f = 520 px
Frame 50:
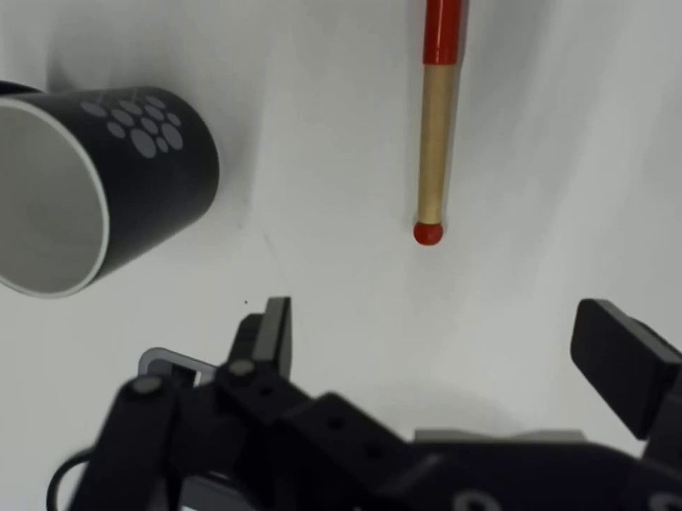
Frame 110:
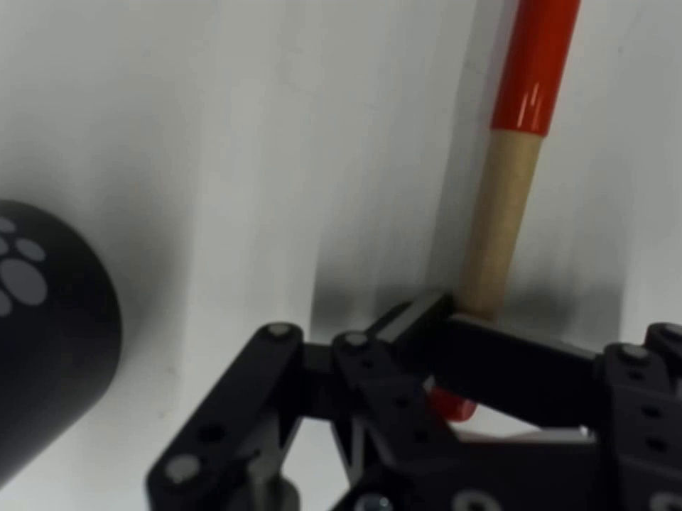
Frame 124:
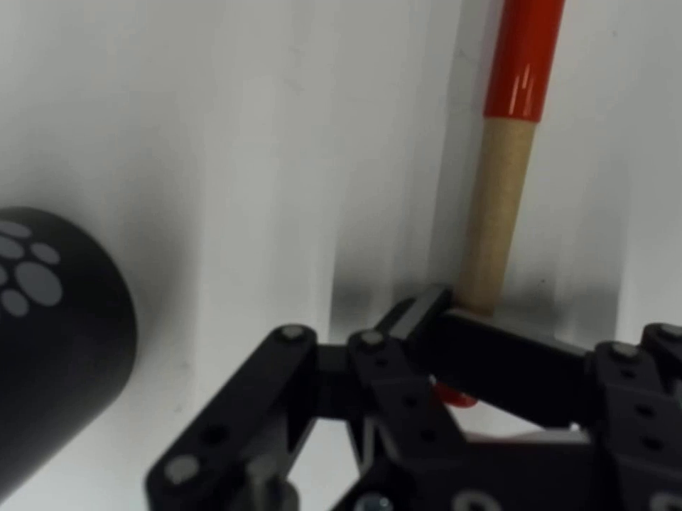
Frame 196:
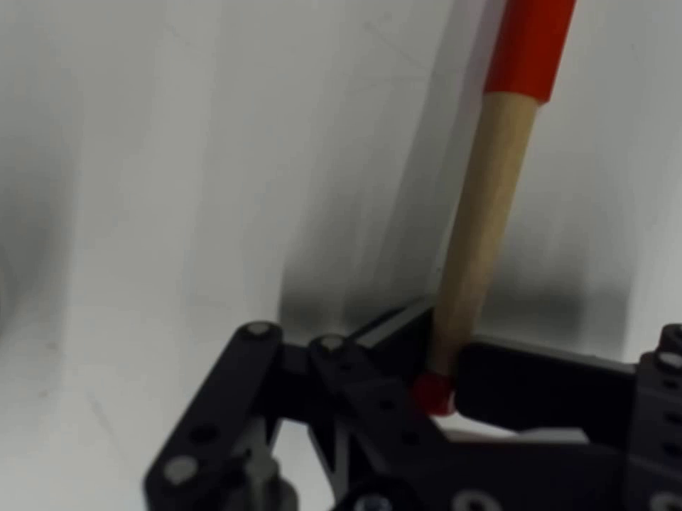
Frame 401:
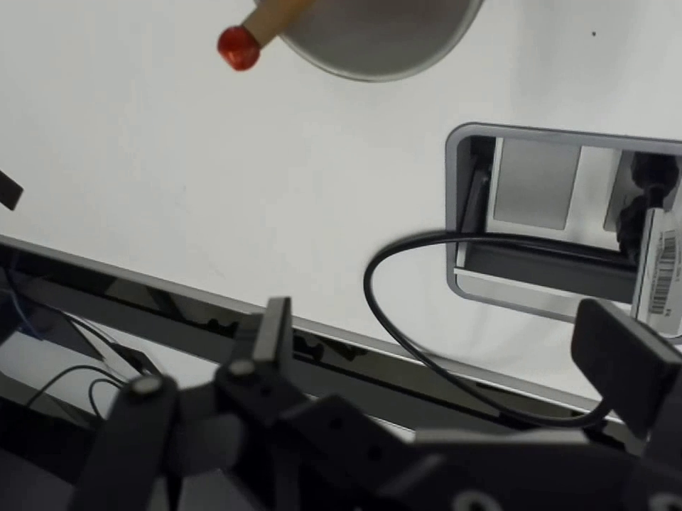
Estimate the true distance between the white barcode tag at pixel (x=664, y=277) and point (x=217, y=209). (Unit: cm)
33.5 centimetres
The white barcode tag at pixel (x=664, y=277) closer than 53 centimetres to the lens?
Yes
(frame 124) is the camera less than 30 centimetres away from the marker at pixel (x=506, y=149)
Yes
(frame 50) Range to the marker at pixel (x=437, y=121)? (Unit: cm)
24.1 centimetres
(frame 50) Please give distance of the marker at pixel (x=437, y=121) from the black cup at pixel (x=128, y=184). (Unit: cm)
13.8 centimetres
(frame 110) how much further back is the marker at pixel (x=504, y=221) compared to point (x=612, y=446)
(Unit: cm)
5.7 centimetres
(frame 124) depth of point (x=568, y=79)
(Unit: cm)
15.0 centimetres
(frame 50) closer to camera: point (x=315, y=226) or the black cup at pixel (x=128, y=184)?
The black cup at pixel (x=128, y=184)
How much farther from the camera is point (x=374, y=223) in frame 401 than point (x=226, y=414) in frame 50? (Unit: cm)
27.1 centimetres
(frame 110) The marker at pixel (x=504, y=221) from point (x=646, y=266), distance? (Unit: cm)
4.9 centimetres
